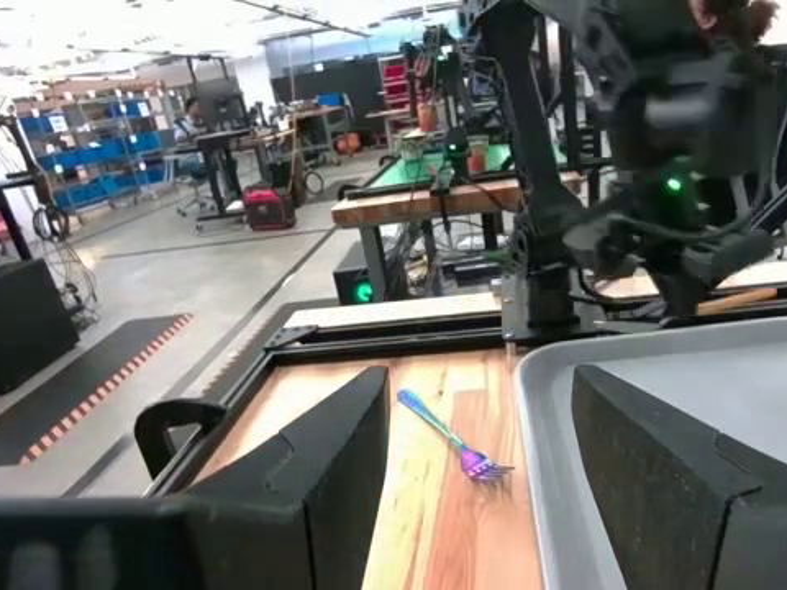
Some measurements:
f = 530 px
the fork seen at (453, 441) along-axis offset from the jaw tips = 34cm
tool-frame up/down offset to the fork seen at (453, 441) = down by 25cm
